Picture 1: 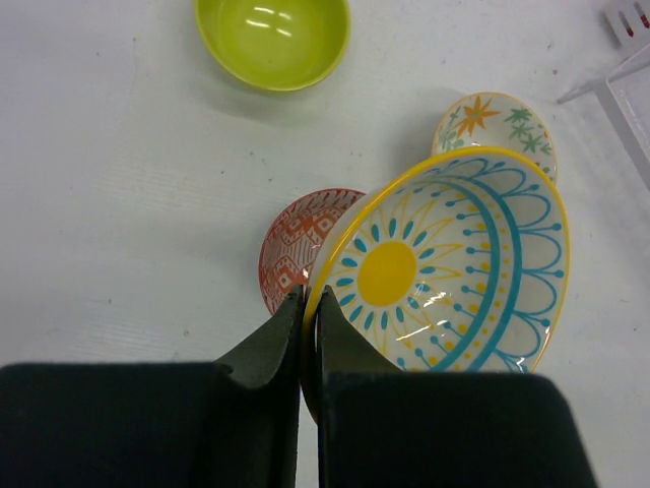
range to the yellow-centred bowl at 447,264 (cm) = 18.5
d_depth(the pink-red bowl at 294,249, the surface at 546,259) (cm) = 15.4
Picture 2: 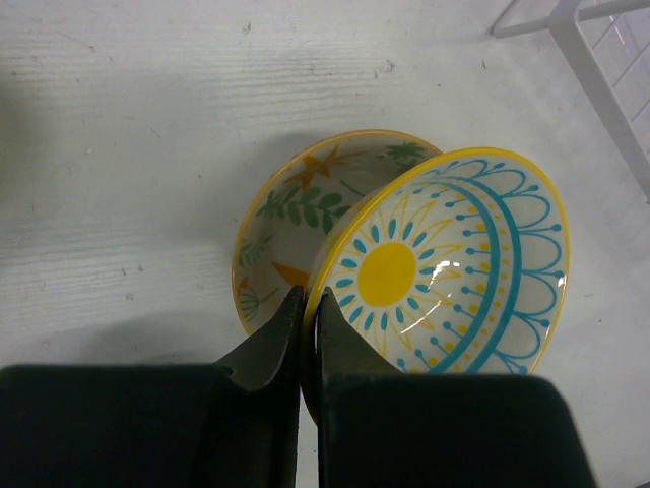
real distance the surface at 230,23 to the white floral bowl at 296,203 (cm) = 8.9
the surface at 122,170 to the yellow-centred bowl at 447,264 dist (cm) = 15.6
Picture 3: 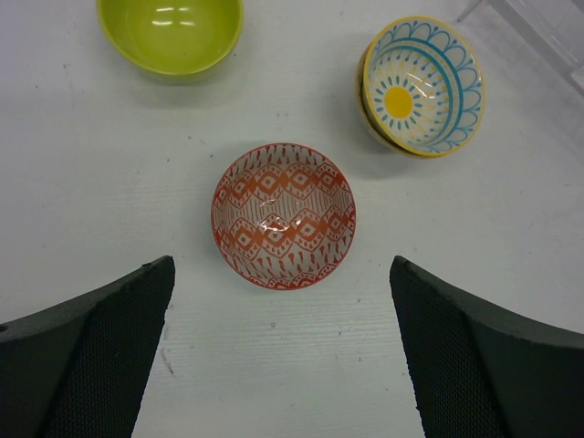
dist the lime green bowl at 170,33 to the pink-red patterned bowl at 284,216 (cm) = 19.2
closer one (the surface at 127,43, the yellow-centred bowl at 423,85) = surface at 127,43
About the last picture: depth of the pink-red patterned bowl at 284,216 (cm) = 32.9
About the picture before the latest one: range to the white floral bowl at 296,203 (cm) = 16.3
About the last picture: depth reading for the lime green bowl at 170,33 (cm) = 31.3
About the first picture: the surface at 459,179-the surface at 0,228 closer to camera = surface at 459,179
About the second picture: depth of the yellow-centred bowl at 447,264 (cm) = 18.5
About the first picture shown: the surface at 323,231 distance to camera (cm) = 32.6
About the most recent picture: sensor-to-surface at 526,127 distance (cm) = 39.7
